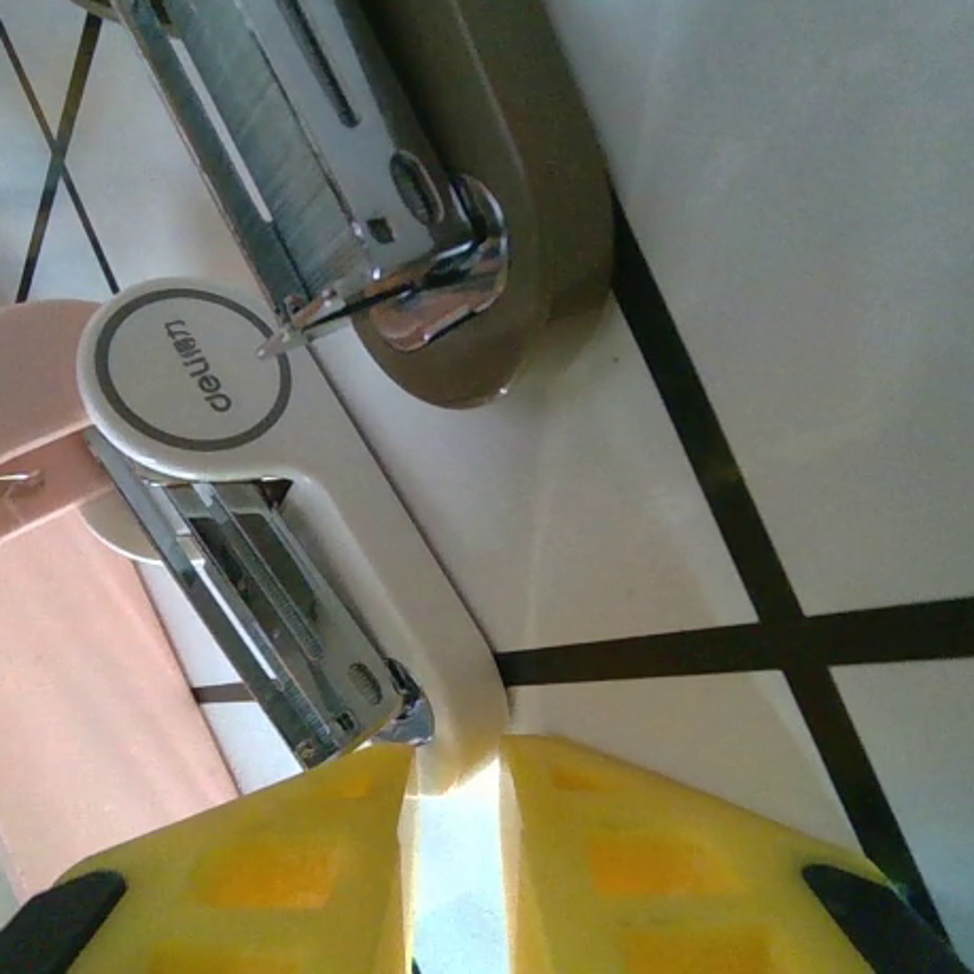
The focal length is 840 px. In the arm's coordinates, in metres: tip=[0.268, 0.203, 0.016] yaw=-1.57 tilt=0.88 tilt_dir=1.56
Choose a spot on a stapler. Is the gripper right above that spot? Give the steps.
Stapler: pixel (380, 115)
Going straight down, the gripper lands at: (457, 783)
Error right in the picture ≈ 0.004 m
Error up in the picture ≈ 0.069 m
Picture right, in the arm's axes = (cos(yaw), sin(yaw)) = (cos(-1.57), sin(-1.57)) = (0.001, -1.000)
Picture up, in the arm's axes = (-sin(yaw), cos(yaw)) = (1.000, 0.001)
Move = error right · picture right + error up · picture up = 0.004 · (0.001, -1.000) + 0.069 · (1.000, 0.001) = (0.069, -0.004) m
Target = tip + move = (0.268, 0.203) + (0.069, -0.004) = (0.337, 0.199) m
Length of the move = √(0.069² + (-0.004)²) = 0.069 m
Lined up (within 0.02 m)? 0.069 ≥ 0.02, so no
